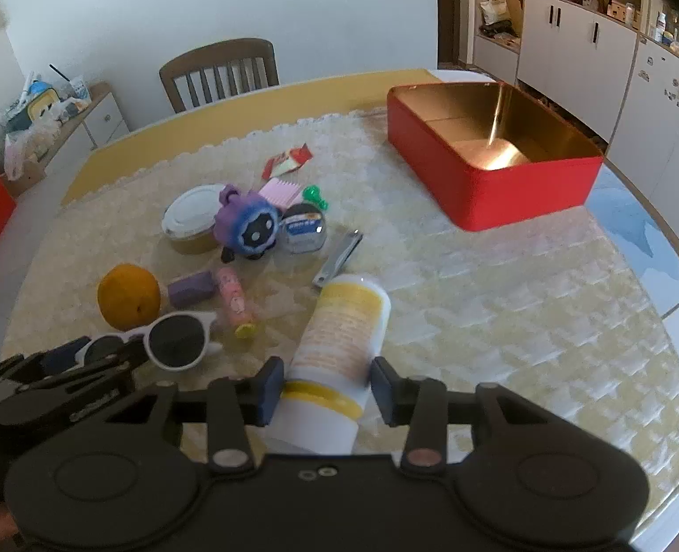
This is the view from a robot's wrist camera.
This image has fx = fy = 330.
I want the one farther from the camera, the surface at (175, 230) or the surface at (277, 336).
surface at (175, 230)
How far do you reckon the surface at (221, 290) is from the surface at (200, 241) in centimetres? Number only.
6.5
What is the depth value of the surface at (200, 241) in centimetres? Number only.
26.8
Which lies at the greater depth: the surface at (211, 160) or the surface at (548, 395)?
surface at (211, 160)
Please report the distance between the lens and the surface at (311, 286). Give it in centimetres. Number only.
24.4
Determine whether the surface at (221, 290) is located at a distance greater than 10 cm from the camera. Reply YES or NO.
YES
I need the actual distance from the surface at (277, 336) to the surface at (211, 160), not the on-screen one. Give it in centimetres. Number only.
26.7
